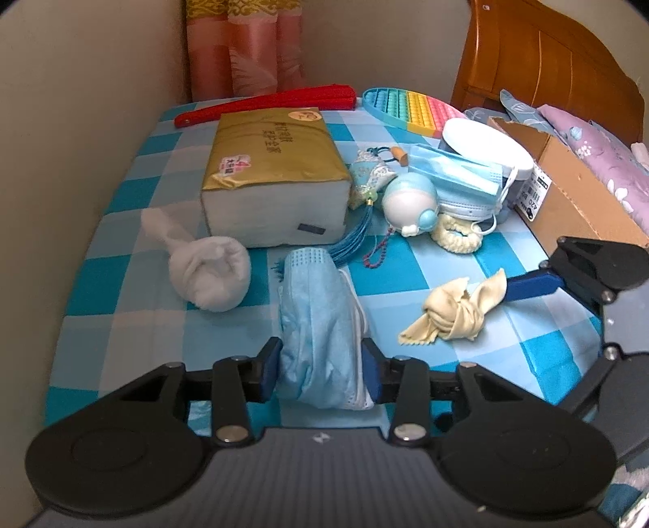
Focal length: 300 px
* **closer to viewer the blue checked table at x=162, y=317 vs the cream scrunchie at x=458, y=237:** the blue checked table
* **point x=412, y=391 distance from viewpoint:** 8 centimeters
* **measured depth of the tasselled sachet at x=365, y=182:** 24 centimeters
